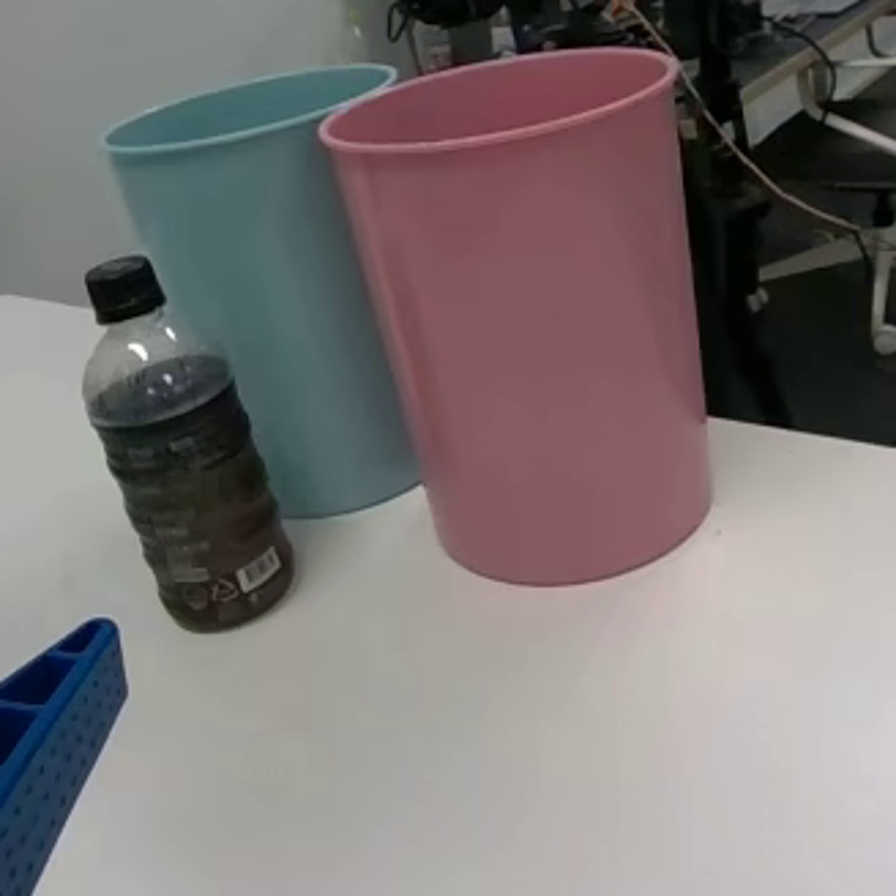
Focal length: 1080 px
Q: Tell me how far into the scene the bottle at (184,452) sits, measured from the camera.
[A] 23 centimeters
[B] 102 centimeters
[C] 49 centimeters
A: C
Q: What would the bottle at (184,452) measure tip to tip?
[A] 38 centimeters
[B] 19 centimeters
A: B
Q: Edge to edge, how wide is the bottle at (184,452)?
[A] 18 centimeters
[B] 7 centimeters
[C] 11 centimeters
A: B
